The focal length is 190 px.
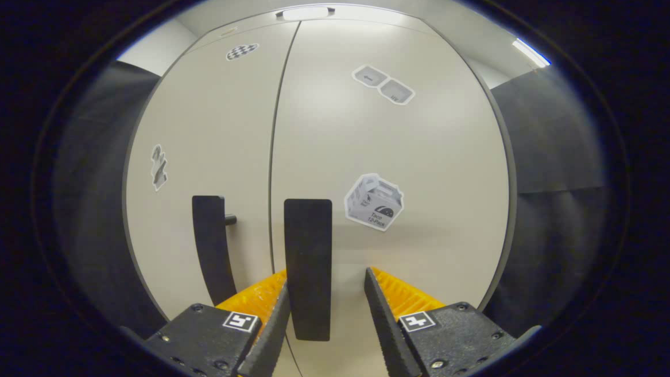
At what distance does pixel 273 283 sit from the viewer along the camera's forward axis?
0.357 ft

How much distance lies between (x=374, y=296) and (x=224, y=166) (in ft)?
0.57

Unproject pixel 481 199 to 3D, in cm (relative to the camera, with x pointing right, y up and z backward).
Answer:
(15.7, -1.1, -15.1)

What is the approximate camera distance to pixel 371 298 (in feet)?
0.36

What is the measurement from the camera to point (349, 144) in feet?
0.50

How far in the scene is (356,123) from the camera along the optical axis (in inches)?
6.01

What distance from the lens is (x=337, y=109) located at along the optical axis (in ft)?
0.51

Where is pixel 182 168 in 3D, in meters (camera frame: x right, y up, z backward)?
(-0.163, 0.028, -0.148)

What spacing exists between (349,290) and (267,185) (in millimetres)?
128

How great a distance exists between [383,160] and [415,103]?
8.3 centimetres

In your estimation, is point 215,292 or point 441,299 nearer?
point 215,292

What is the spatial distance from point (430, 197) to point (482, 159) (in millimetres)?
90

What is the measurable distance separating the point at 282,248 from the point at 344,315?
99mm

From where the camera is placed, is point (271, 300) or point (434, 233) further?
point (434, 233)

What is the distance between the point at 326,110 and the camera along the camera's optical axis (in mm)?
154

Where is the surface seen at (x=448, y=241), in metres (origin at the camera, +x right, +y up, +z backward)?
(0.110, -0.056, -0.148)

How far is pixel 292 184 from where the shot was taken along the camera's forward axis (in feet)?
0.48

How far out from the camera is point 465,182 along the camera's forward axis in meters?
0.15

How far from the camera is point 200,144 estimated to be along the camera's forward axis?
151 mm

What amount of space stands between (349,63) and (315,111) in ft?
0.28
